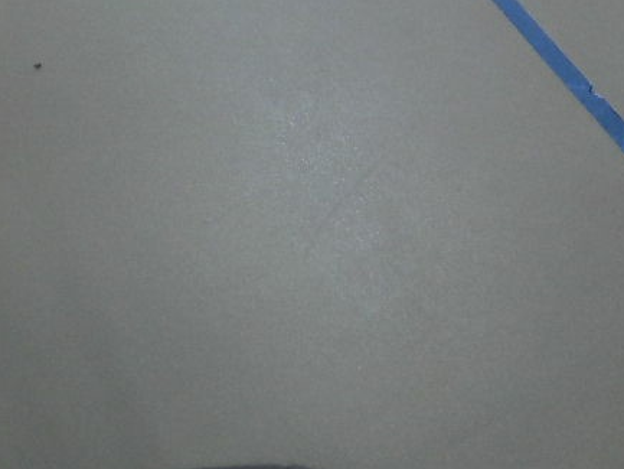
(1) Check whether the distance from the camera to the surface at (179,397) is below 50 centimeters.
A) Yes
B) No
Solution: A
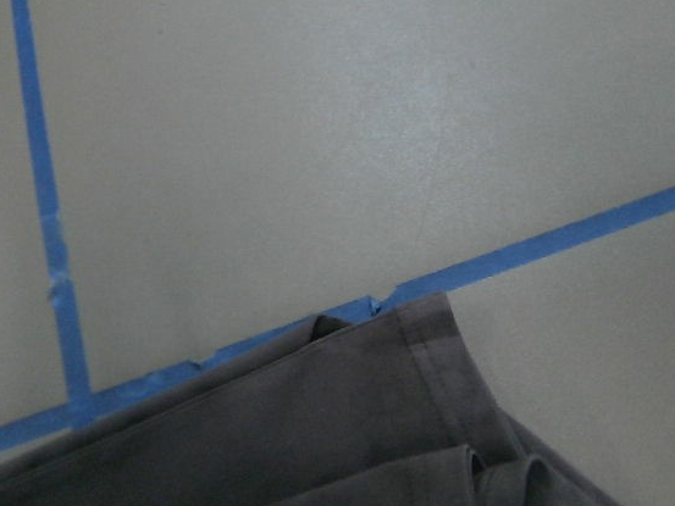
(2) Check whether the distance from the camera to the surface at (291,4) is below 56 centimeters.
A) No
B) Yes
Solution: B
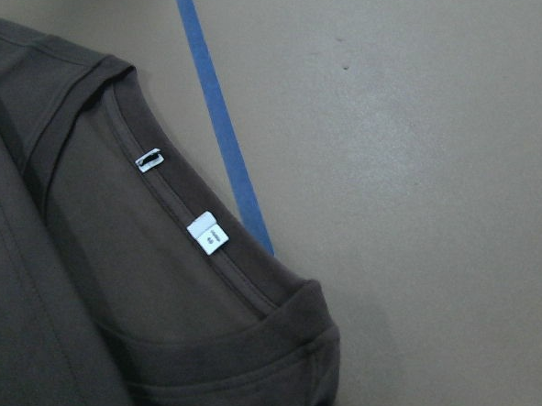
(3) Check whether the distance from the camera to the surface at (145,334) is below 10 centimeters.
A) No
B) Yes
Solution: A
